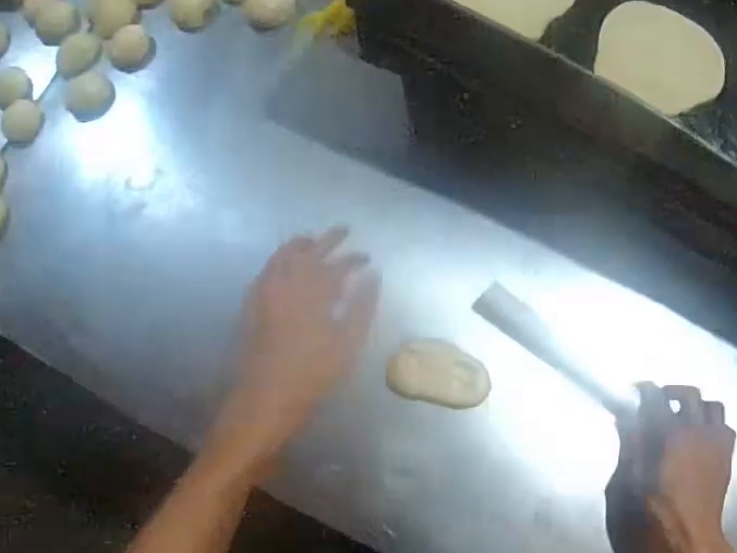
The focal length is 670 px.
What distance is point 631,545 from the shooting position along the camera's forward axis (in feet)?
1.64

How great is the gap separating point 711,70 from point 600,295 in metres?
0.23

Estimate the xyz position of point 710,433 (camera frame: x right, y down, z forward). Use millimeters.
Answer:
(280, 123, 489)

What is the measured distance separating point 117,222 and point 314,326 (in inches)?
10.92

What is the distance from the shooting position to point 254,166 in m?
0.66

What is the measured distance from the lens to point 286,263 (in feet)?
1.73

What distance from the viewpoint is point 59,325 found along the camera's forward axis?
2.098 ft

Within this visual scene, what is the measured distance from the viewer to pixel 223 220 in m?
0.64

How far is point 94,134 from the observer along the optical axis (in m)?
0.69

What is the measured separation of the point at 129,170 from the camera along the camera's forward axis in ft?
2.20

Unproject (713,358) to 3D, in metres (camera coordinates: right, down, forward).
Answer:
(0.327, 0.070, 0.576)

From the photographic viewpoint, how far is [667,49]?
51.0cm

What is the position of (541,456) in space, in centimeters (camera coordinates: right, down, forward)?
(14.9, 15.4, 55.2)

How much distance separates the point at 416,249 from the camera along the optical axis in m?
0.61
